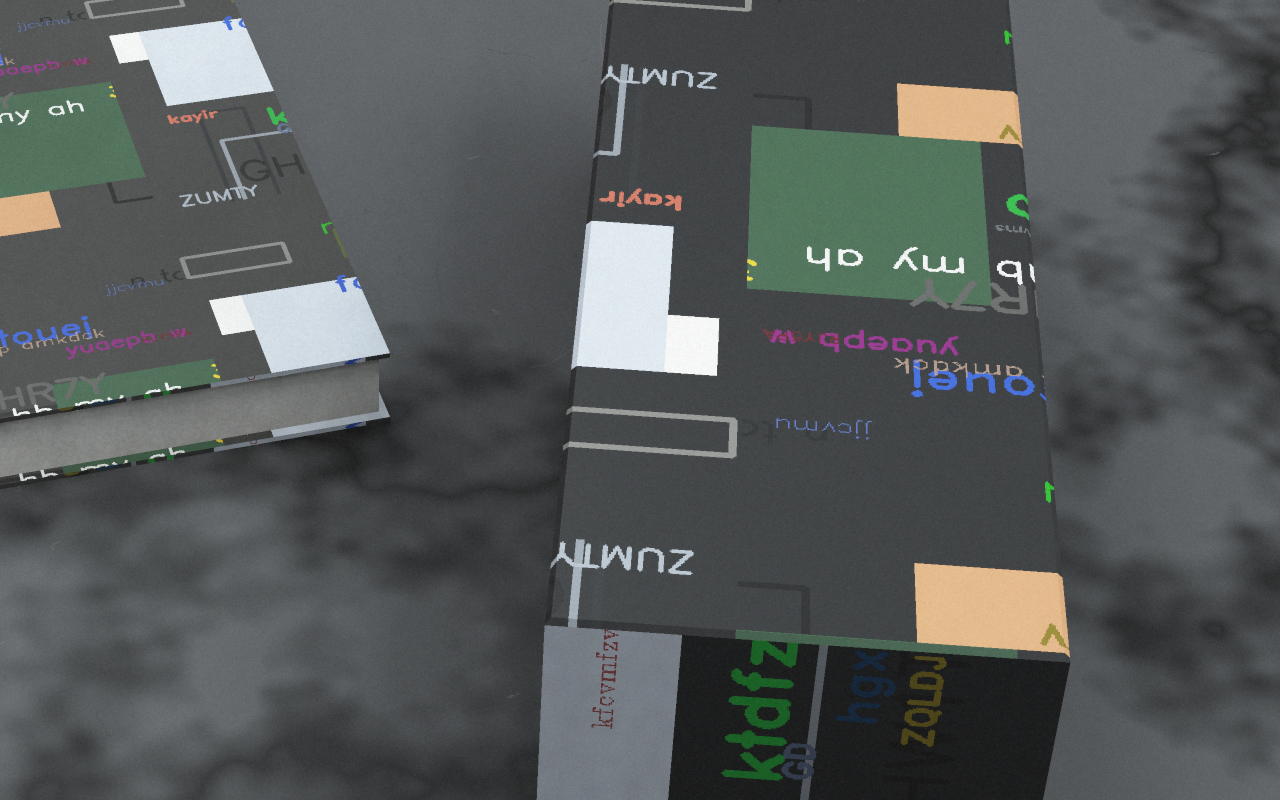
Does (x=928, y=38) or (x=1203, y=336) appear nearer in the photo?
(x=928, y=38)

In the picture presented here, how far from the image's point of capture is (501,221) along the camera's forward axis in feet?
1.93

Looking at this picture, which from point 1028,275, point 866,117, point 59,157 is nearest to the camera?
point 1028,275

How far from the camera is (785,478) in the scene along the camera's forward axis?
16.51 inches

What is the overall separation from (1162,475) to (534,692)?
127 millimetres

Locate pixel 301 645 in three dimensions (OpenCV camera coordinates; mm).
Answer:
(-56, 40, 492)

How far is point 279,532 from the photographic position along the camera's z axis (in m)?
0.51

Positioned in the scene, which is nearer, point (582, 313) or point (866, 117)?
point (582, 313)

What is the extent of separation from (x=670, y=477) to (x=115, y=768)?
110mm

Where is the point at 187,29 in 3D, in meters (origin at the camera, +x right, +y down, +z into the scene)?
(-0.092, -0.075, 0.606)

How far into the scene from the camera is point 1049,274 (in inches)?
22.95

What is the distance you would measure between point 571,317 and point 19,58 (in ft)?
0.41

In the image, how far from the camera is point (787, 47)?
0.51 metres

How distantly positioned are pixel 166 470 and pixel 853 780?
0.17 m

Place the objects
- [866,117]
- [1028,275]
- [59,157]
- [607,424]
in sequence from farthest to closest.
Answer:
1. [59,157]
2. [866,117]
3. [1028,275]
4. [607,424]

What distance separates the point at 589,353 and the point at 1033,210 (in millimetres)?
185

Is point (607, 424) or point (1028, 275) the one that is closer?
point (607, 424)

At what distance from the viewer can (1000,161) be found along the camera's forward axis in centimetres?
48.3

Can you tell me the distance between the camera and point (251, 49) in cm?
60.1

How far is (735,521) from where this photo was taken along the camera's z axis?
41.2 centimetres

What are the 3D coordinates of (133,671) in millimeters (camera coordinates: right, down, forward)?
(-82, 44, 485)

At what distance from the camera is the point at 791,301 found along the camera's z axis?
451mm
